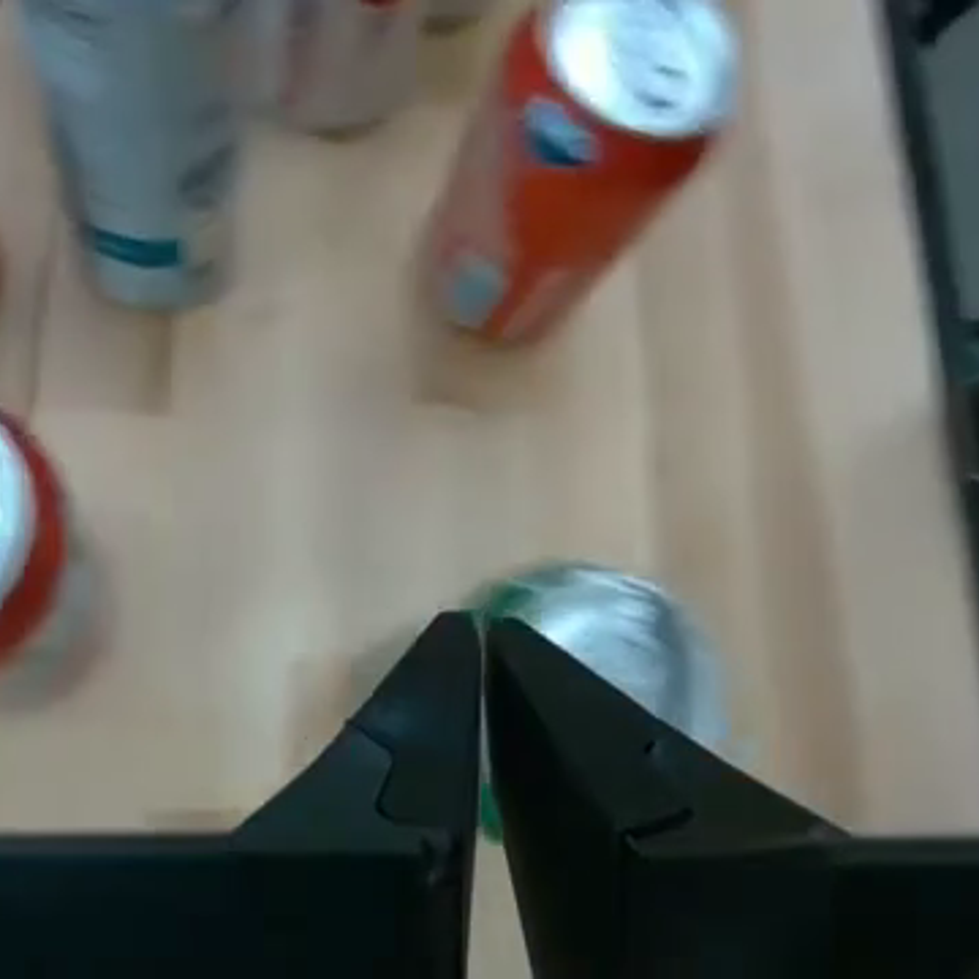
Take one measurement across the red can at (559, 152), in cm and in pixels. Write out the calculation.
Physical span ≈ 5.8 cm
Opposite edges: (477, 114), (661, 201)
Span in pixels = √((661 − 477)² + (201 − 114)²) = 204 px
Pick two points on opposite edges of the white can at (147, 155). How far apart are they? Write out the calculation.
Physical span ≈ 4.8 cm
Opposite edges: (55, 155), (237, 155)
Span in pixels = 237 − 55 = 182 px
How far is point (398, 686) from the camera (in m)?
0.08
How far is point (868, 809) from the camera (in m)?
0.32
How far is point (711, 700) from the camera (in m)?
0.19
